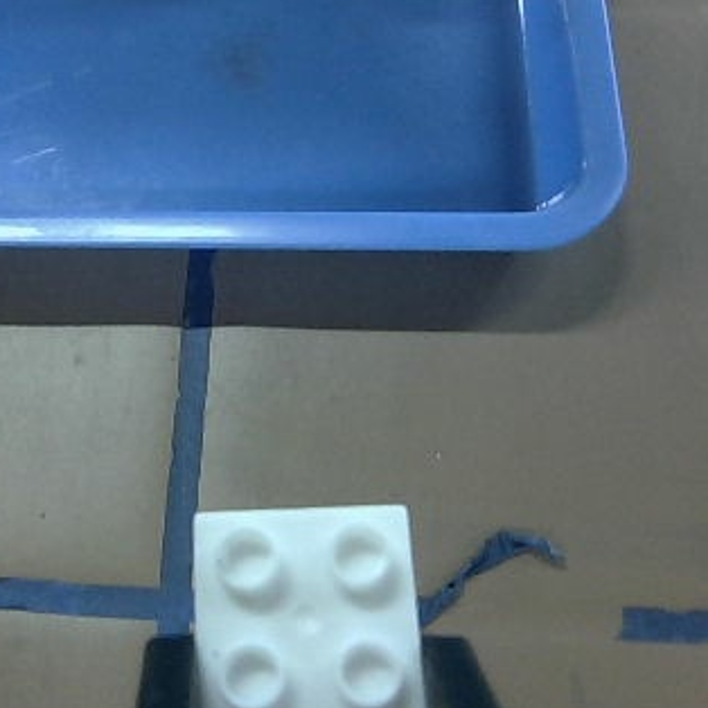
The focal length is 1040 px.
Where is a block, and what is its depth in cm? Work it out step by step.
Pixel: (307, 630)
Endpoints: (198, 627), (416, 619)
Size in the image = √((416 - 198)² + (627 - 619)²) = 218 px
True size ≈ 3.1 cm
Distance = focal length × true size / size in the image = 1040 × 3.1 / 218 = 14.8 cm
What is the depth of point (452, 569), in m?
0.322
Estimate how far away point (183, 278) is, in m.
0.374
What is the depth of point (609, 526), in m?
0.324
